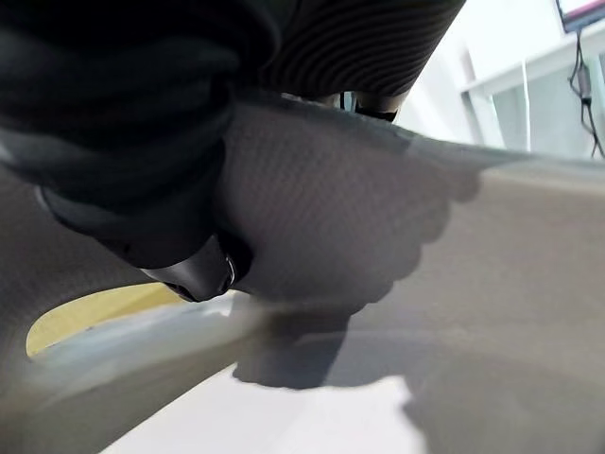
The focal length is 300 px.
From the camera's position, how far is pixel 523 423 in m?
0.073

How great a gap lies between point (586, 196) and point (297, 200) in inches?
2.53

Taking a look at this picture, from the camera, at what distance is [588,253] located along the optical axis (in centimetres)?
6.8

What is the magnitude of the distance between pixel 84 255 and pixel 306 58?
7.8cm

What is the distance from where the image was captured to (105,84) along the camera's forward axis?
0.046m

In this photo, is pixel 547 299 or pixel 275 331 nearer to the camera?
pixel 547 299

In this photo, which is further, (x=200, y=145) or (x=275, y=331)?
(x=275, y=331)

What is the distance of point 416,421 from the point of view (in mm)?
78

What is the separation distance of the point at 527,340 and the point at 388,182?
0.188 feet

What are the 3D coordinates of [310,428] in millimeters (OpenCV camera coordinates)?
(6, 50, 80)

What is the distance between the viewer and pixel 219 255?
0.302 feet

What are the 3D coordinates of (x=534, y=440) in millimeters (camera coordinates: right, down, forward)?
(59, 47, 70)

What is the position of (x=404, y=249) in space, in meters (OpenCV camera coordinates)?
(0.032, 0.002, 0.083)

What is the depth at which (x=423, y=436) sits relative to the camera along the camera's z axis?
75 mm

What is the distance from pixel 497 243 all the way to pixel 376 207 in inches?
1.20

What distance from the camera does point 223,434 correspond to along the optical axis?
8.9 centimetres

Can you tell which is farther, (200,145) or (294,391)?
(294,391)

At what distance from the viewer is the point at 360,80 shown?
82 millimetres

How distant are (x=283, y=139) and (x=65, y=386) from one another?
10.9cm

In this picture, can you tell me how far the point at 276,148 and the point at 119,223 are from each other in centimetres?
4.0

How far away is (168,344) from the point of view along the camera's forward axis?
0.112 meters
